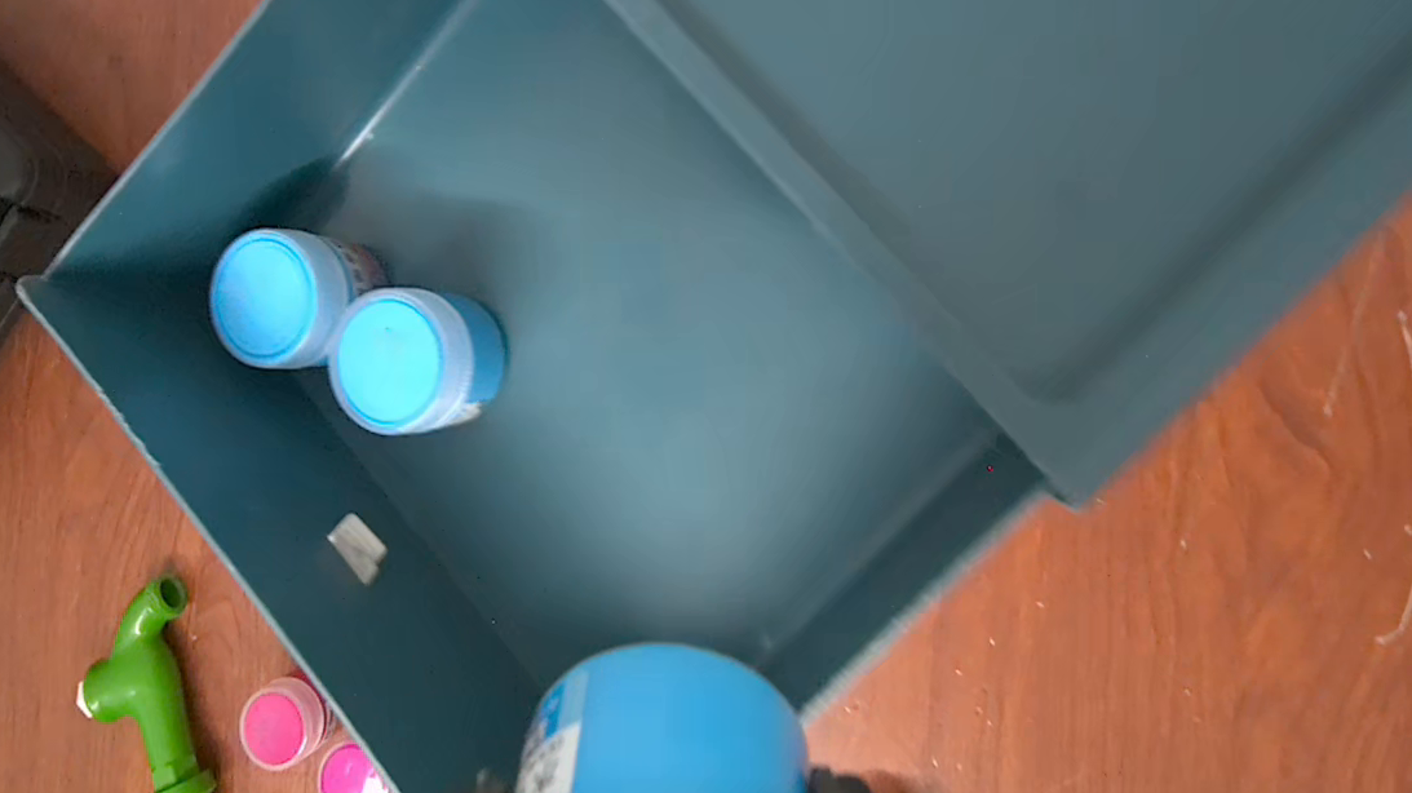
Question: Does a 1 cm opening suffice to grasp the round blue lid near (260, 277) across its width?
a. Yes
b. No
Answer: b.

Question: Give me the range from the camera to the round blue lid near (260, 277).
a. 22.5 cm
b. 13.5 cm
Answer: a.

